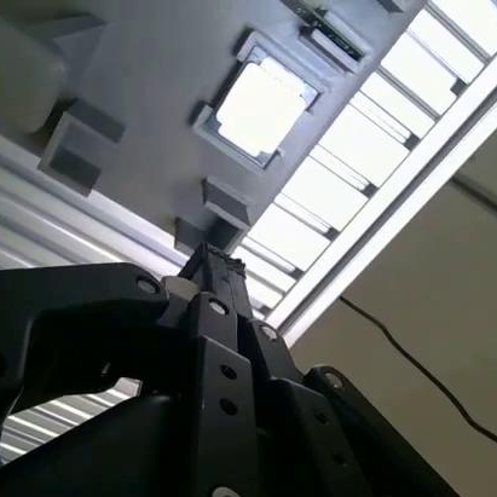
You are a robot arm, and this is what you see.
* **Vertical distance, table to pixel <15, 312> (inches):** 9.6
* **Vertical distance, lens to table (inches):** 12.3
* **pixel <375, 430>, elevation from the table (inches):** 9.7
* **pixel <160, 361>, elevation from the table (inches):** 9.0
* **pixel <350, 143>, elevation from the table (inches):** 0.0
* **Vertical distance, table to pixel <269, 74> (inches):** 0.8
